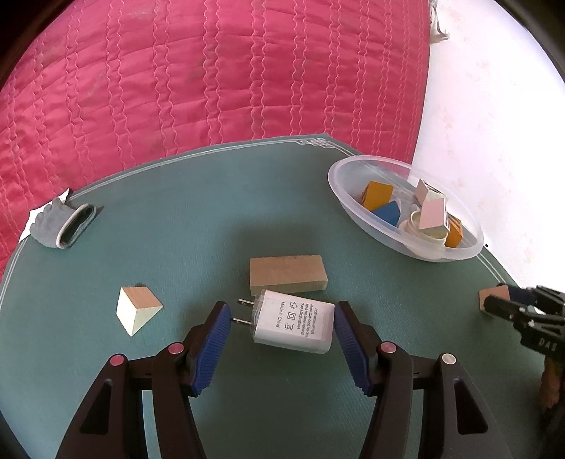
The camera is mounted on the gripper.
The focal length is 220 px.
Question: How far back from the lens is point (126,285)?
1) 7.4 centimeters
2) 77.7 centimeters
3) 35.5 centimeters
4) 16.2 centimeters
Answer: 4)

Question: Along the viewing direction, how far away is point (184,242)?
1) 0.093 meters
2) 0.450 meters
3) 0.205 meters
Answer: 3)

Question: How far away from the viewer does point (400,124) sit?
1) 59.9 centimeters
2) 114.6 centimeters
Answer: 1)

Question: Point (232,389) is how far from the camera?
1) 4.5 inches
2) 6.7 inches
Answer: 1)

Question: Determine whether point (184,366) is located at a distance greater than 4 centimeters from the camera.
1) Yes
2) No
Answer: 1)

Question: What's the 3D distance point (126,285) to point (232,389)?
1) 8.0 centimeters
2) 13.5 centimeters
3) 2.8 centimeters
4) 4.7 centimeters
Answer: 2)

